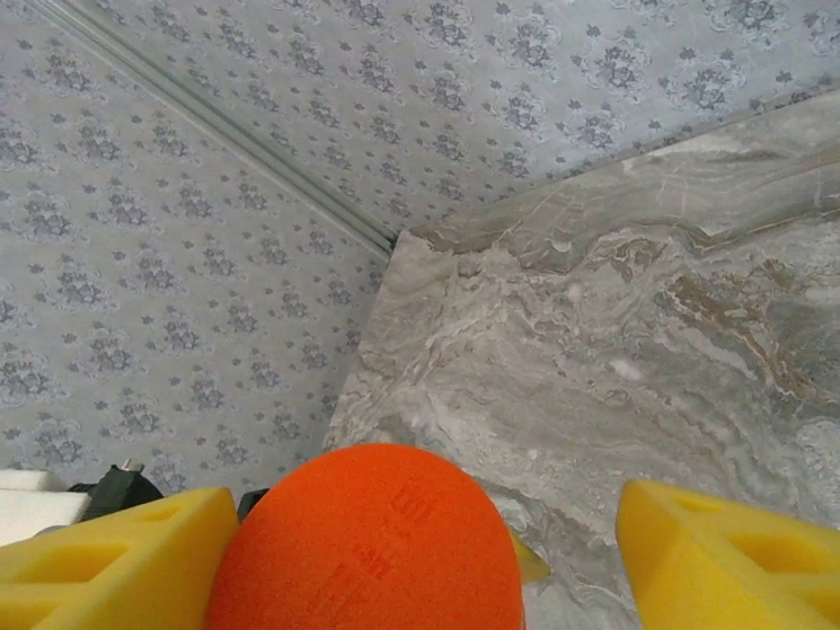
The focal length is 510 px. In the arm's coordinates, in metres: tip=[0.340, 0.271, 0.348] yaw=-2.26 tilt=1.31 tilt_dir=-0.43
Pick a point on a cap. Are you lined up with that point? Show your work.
Cap: at (368, 538)
Where the gripper would land, going straight down: (427, 509)
Gap right in the image ≈ -0.003 m
Gap up in the image ≈ -0.007 m
Image right, in the arm's axes = (cos(yaw), sin(yaw)) = (cos(-2.26), sin(-2.26)) = (-0.636, -0.772)
Image up, in the arm's axes = (-sin(yaw), cos(yaw)) = (0.772, -0.636)
Move = gap right * image right + gap up * image up = -0.003 * (-0.636, -0.772) + (-0.007) * (0.772, -0.636) = (-0.003, 0.007) m
Goal = tip + move = (0.340, 0.271) + (-0.003, 0.007) = (0.337, 0.278) m
Length of the move = sqrt((-0.003)^2 + 0.007^2) = 0.008 m
Lined up (within 0.02 m)? 0.008 < 0.02, so yes
